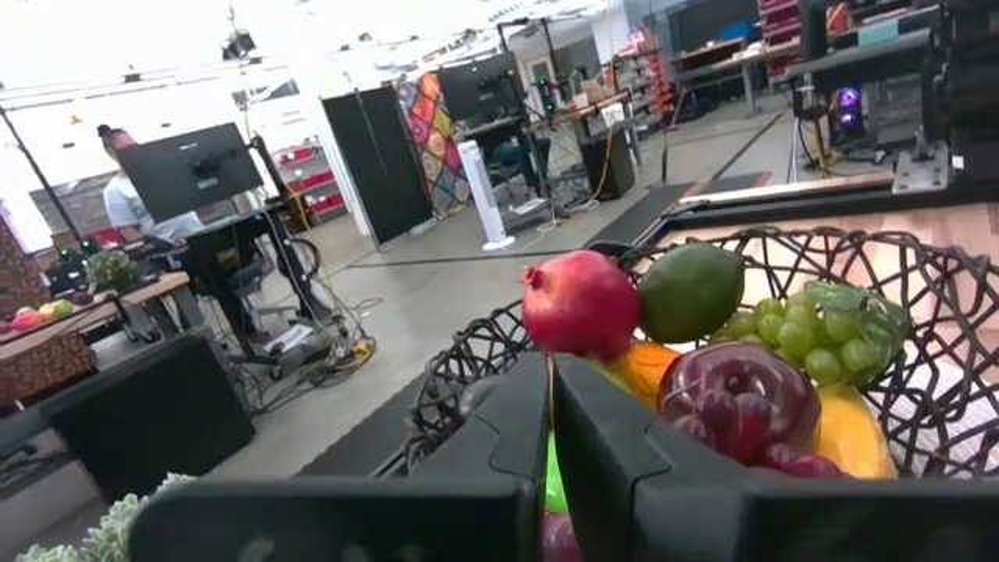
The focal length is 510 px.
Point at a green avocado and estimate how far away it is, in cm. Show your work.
Pixel: (690, 292)
Edges: (639, 298), (743, 284)
Span in the image = √((743 - 639)² + (298 - 284)²) = 105 px
Real span ≈ 6.8 cm
Depth = focal length · real span / span in the image = 510 · 6.8 / 105 = 33.0 cm
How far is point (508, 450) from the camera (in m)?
0.064
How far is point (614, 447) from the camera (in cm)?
6.6
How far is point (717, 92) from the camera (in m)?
4.924
